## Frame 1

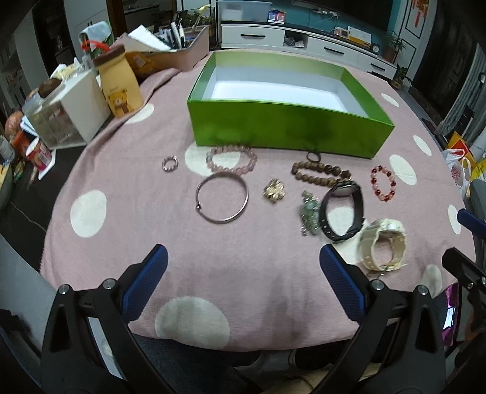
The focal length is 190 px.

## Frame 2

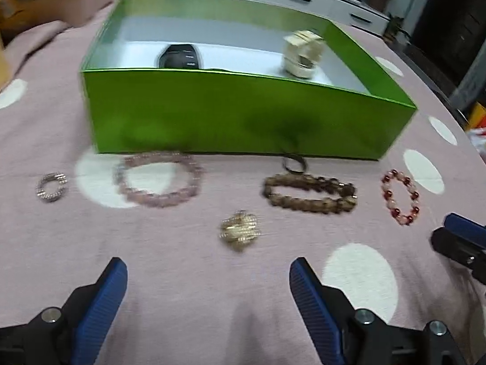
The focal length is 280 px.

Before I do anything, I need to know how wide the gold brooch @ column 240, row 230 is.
2.6 centimeters
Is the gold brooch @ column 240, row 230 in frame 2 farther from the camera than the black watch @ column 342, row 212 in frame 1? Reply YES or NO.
NO
